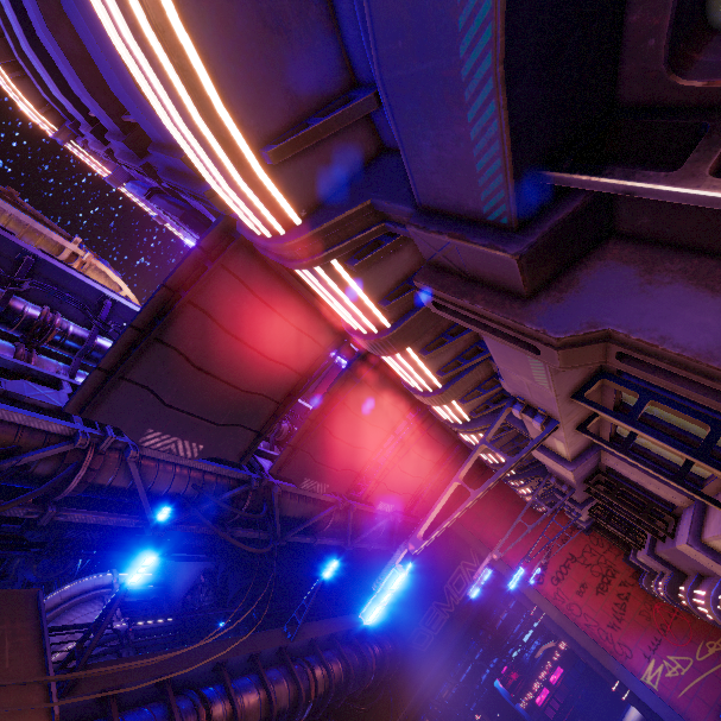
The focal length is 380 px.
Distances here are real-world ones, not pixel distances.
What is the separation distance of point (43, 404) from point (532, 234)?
31.5ft

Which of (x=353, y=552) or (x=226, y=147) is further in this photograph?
(x=353, y=552)

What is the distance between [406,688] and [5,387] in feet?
74.3

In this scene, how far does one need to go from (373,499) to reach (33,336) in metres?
11.5

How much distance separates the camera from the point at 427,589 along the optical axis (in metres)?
21.6

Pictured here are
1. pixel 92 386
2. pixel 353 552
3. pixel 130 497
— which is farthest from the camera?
pixel 353 552

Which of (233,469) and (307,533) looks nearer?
(233,469)

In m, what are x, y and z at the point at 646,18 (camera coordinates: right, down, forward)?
(1.04, -1.25, 1.37)

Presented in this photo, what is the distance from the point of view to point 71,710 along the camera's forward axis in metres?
8.78

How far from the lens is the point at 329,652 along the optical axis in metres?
16.2

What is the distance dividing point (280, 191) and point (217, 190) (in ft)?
1.62

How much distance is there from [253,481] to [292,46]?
11.1 metres

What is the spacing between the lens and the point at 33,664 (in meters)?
6.98

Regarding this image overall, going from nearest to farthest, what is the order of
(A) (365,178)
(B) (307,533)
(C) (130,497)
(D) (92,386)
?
(A) (365,178) → (D) (92,386) → (C) (130,497) → (B) (307,533)

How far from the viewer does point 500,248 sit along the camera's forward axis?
1.87 m

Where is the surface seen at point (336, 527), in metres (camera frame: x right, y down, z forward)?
(-1.05, 7.37, 16.82)

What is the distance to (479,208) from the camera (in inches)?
75.8

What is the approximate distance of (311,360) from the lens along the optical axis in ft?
30.0

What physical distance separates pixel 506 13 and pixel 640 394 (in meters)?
3.52

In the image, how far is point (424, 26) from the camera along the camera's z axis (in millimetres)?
1431

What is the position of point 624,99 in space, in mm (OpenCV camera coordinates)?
(1122, -1113, 1601)

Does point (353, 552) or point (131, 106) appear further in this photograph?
point (353, 552)

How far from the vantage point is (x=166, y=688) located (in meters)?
10.2
